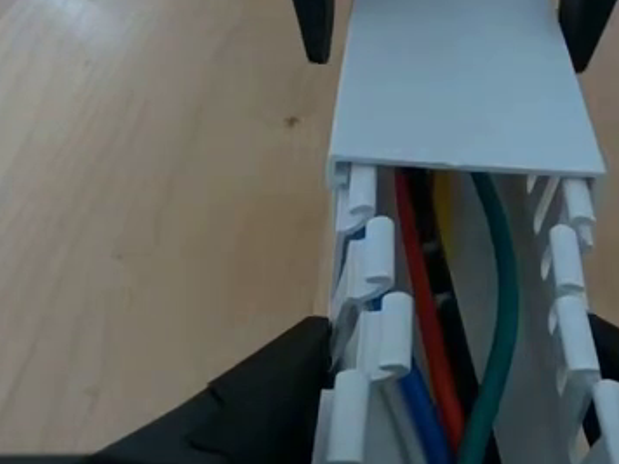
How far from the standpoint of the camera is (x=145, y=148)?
0.175 metres

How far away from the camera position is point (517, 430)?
10.9cm

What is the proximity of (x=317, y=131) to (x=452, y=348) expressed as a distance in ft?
0.308

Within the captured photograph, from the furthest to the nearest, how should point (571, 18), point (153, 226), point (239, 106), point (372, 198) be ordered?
1. point (239, 106)
2. point (153, 226)
3. point (571, 18)
4. point (372, 198)

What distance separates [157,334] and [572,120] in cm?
10.0

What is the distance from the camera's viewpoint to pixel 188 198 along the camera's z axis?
16.1 cm

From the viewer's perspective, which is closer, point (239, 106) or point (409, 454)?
point (409, 454)

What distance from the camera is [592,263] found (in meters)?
0.139

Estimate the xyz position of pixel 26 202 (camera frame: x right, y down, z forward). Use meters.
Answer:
(-0.073, -0.008, 0.163)

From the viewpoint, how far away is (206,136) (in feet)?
0.585

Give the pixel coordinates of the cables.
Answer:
(437, 291)

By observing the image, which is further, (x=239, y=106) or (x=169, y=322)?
(x=239, y=106)

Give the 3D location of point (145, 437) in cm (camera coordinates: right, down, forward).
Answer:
(-1.8, 2.3, 6.5)

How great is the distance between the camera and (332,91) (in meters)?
0.191

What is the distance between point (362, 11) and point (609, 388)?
9.5 cm

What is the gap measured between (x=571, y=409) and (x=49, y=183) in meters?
0.145

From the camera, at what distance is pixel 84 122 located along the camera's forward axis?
18.4 centimetres

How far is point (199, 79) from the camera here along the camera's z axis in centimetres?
19.7
